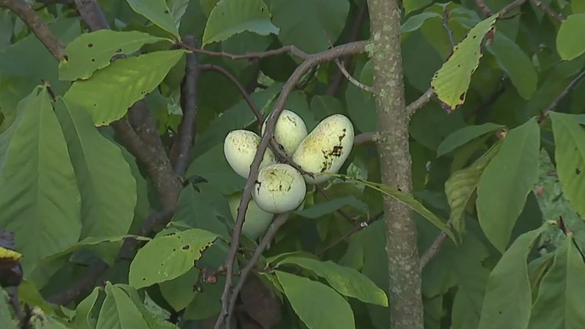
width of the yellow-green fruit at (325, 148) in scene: 6 centimeters
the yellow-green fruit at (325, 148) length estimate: 10 centimeters
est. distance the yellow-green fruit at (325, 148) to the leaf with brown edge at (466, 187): 28 centimeters
